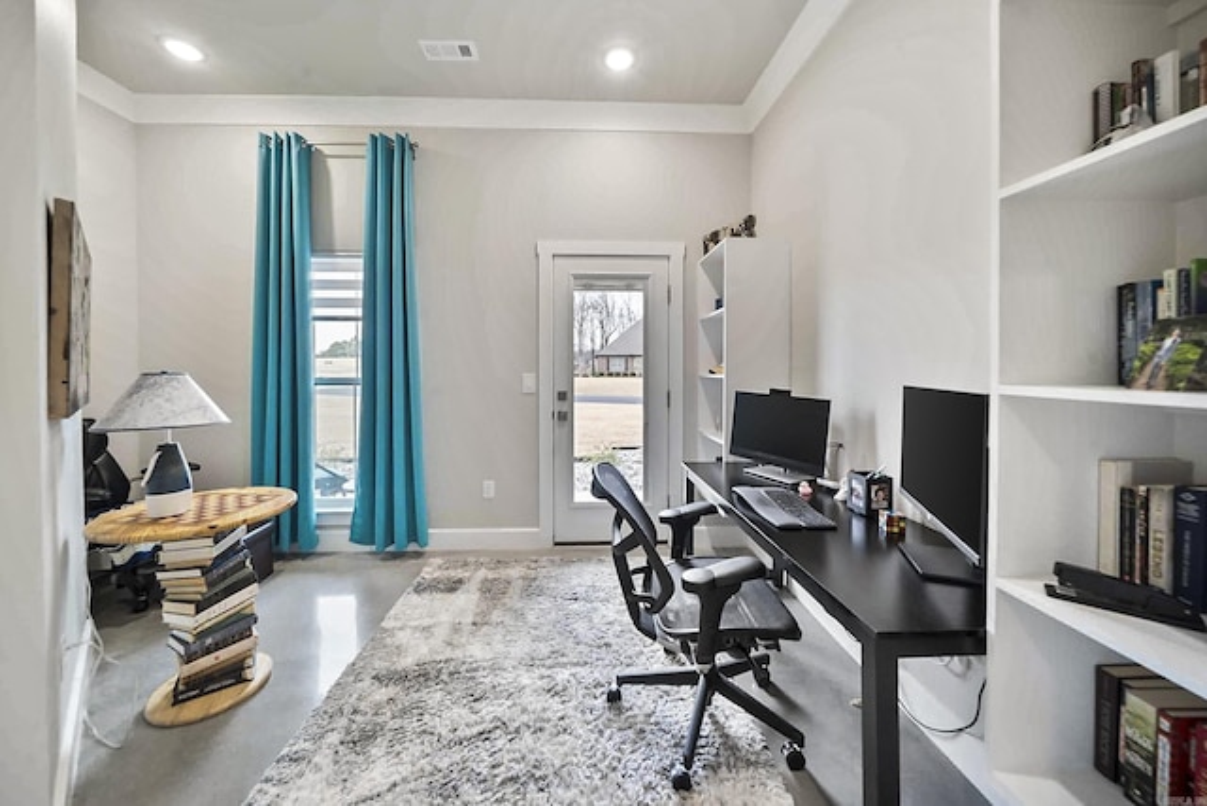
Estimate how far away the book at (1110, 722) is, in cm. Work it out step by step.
Opposite edges: (1138, 665), (1095, 769)
Physical size ≈ 23.8 cm
Apparent size = √((1138 − 1095)² + (769 − 665)²) = 113 px
Focal length ≈ 540 px
Depth = focal length × physical size ÷ apparent size = 540 × 23.8 ÷ 113 = 113.7 cm
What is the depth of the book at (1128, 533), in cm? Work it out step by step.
Opposite edges: (1128, 486), (1127, 580)
Physical size ≈ 18.7 cm
Apparent size = √((1128 − 1127)² + (580 − 486)²) = 94 px
Depth = focal length × physical size ÷ apparent size = 540 × 18.7 ÷ 94 = 107.4 cm
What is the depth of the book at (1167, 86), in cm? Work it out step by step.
Opposite edges: (1167, 52), (1167, 120)
Physical size ≈ 12.8 cm
Apparent size = 120 − 52 = 68 px
Depth = focal length × physical size ÷ apparent size = 540 × 12.8 ÷ 68 = 101.6 cm
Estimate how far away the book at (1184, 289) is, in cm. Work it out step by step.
Opposite edges: (1183, 267), (1184, 316)
Physical size ≈ 8.8 cm
Apparent size = √((1184 − 1183)² + (316 − 267)²) = 49 px
Depth = focal length × physical size ÷ apparent size = 540 × 8.8 ÷ 49 = 97.0 cm
